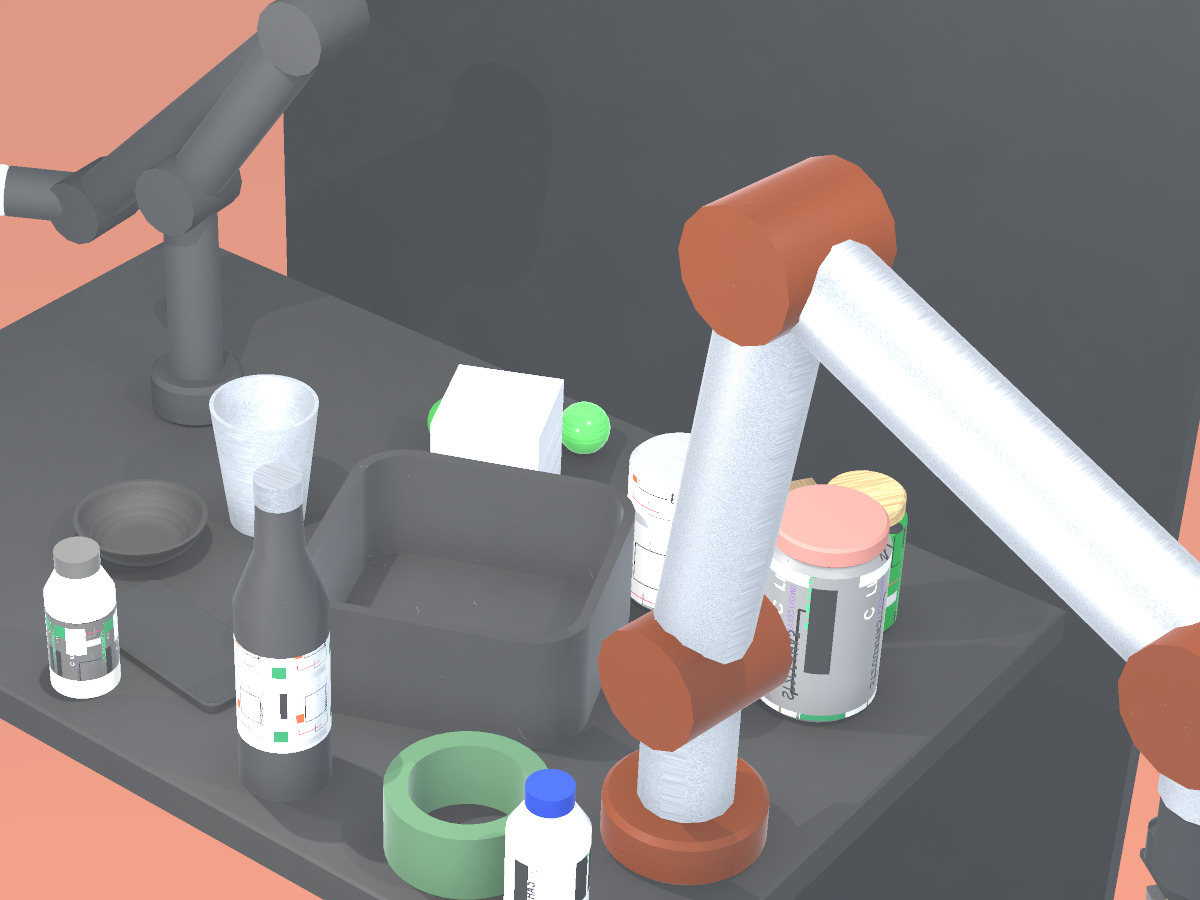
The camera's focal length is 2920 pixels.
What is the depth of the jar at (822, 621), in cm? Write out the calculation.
Real span ≈ 15.9 cm
Endpoints: (811, 721), (838, 486)
Span in the image = √((838 - 811)² + (721 - 486)²) = 237 px
Depth = focal length · real span / span in the image = 2920 · 15.9 / 237 = 195.9 cm
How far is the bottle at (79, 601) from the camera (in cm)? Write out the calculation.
Real span ≈ 11.2 cm
Endpoints: (75, 537), (87, 697)
Span in the image = √((87 - 75)² + (697 - 537)²) = 160 px
Depth = focal length · real span / span in the image = 2920 · 11.2 / 160 = 204.4 cm
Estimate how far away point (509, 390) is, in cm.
212.6
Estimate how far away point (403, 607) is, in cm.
203.8
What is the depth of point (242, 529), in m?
2.109
